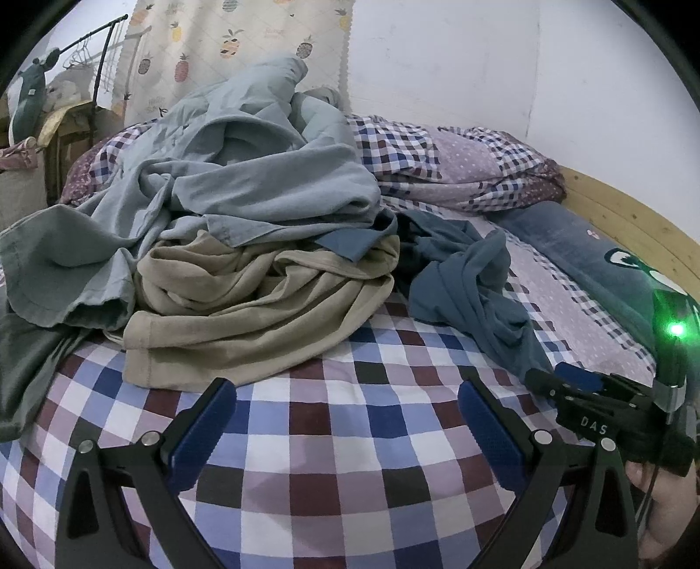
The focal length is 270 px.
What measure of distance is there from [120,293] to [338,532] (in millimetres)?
215

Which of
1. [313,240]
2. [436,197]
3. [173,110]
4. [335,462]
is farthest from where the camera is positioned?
[436,197]

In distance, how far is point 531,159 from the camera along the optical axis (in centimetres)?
71.6

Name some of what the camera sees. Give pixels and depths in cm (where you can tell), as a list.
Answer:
- light grey-blue garment [245,188]: 22.8 cm
- clothes rack [101,57]
- checked bed sheet [350,442]: 14.2 cm

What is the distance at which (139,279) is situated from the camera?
0.594 ft

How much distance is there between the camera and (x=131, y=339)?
133mm

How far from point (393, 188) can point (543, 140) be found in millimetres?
1089

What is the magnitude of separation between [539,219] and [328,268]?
93.8 cm

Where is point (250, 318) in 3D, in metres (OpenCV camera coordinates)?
(-0.069, 0.011, 0.190)

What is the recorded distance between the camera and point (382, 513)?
106 millimetres

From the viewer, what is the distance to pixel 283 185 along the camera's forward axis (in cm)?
24.7

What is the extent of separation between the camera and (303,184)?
10.17 inches

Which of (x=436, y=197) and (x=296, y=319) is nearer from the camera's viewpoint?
(x=296, y=319)

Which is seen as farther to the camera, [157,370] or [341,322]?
[341,322]

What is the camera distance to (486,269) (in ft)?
0.932

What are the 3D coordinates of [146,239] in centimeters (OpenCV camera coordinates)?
(-18.9, -6.1, 20.2)

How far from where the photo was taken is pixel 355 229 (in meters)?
0.252

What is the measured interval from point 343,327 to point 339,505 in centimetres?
14.1
